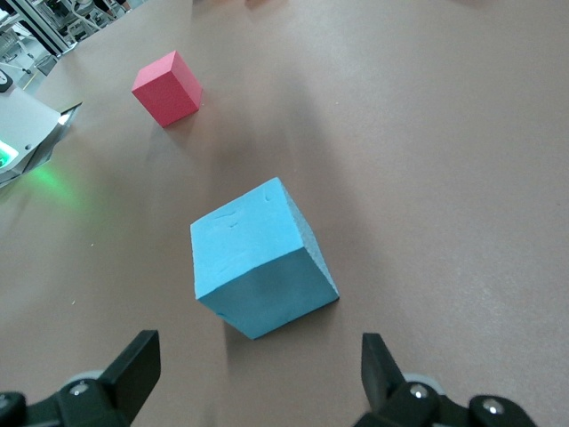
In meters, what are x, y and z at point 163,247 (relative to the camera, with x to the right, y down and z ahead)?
(-0.110, 0.029, 0.307)

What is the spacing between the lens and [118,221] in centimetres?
36.2

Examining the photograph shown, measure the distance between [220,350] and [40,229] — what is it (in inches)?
13.32

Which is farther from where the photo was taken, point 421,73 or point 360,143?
point 421,73

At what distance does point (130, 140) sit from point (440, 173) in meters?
0.411

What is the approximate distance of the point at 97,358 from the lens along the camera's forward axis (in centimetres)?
25.8

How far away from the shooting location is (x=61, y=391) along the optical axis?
102 millimetres

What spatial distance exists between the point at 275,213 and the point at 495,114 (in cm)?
18.1

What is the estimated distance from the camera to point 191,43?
2.060ft

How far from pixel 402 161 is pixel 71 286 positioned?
319 mm

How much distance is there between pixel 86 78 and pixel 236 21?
42.3 cm

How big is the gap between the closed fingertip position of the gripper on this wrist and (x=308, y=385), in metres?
0.045

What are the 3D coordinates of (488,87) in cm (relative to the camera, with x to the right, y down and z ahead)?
(15.6, -9.9, 26.4)

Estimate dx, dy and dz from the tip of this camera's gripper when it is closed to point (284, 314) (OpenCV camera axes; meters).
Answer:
(0.009, -0.001, 0.040)

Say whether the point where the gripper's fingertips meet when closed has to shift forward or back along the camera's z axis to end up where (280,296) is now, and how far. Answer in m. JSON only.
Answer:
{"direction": "forward", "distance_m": 0.028}

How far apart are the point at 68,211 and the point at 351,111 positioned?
35.7 cm

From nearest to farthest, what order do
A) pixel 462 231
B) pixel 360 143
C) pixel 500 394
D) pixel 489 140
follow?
pixel 500 394
pixel 462 231
pixel 489 140
pixel 360 143

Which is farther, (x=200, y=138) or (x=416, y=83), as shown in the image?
(x=200, y=138)

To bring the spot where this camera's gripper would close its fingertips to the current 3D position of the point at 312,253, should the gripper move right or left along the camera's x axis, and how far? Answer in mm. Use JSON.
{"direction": "right", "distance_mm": 25}

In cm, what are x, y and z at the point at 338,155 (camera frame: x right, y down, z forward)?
(4.3, -5.0, 28.7)

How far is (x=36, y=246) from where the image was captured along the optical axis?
40.1 cm

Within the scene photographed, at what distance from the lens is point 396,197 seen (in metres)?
0.237

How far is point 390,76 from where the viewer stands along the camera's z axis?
323 millimetres

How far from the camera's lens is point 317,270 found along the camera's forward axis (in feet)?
0.605

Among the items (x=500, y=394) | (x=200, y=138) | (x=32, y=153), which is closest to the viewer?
(x=500, y=394)

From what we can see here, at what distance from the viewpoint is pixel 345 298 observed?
208 mm

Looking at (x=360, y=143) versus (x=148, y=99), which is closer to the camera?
(x=360, y=143)
